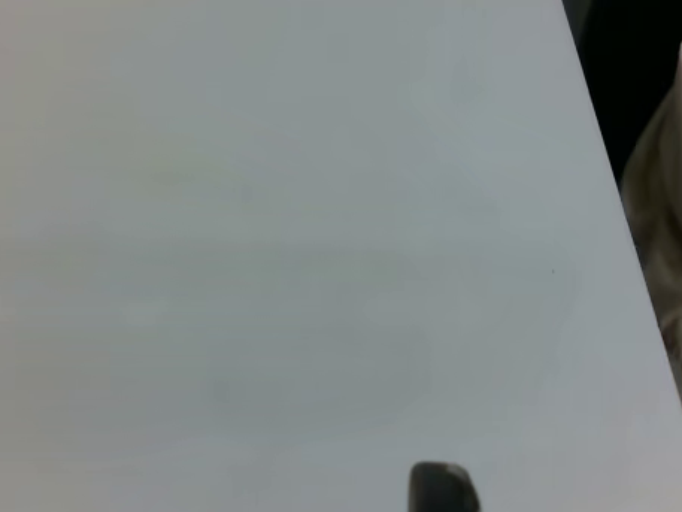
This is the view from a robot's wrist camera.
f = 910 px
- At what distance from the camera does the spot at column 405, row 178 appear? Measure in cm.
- approximately 58.5 cm
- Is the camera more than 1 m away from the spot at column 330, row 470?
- no
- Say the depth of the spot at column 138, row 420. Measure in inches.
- approximately 18.8 in
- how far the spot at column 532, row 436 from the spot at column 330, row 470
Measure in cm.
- approximately 11.6 cm
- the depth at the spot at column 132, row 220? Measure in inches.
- approximately 21.1 in
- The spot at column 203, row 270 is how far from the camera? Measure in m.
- approximately 0.528 m
